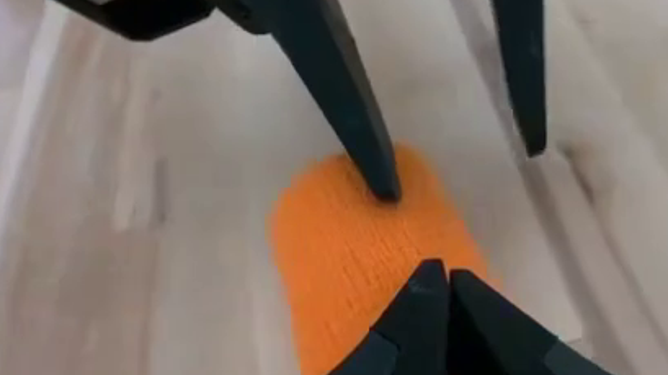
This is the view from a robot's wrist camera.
1. Guess how far the point at (667, 354) is from the lens. I need it in inches. Answer in JSON.
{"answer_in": 5.0}
2. Estimate the camera's range to the point at (570, 111). I need it in inches. Answer in JSON.
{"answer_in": 6.9}
3. What's the z-distance of the point at (376, 359) from the camera in inches? Answer in JSON.
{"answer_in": 2.6}
4. camera to the point at (80, 31) distance pls
I need it in inches. Answer in JSON.
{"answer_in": 9.5}
5. In terms of depth, which comes first from the camera: the point at (353, 220) or the point at (526, 167)? Answer in JSON.
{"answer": "point at (353, 220)"}
